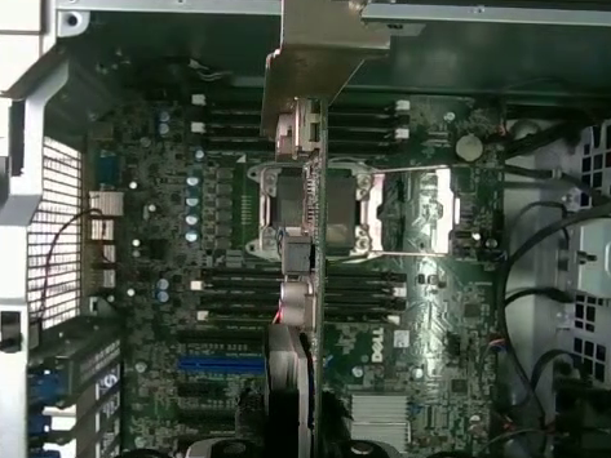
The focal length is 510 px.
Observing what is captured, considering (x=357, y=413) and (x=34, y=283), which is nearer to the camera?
(x=34, y=283)

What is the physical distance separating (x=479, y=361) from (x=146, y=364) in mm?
254

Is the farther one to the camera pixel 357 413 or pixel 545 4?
pixel 357 413

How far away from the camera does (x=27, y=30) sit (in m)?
0.226

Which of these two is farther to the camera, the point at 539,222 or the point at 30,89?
the point at 539,222

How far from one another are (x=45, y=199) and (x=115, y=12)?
4.27 inches

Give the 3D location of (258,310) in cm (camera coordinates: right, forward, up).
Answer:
(-3.5, 37.9, -6.1)

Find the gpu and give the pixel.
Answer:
(295, 315)

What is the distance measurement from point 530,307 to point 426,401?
0.112 metres

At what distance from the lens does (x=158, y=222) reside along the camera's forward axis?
1.234 ft

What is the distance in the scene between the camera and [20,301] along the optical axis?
22.4 cm

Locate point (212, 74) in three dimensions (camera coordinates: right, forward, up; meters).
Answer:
(-0.065, 0.357, 0.108)

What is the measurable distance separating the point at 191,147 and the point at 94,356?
0.542 ft

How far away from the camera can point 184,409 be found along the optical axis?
1.230ft

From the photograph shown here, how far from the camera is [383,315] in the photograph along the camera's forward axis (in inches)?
15.01

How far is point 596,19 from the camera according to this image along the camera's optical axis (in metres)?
0.249

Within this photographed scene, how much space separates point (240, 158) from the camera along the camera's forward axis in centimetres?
38.2

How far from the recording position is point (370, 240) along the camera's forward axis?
0.382 metres
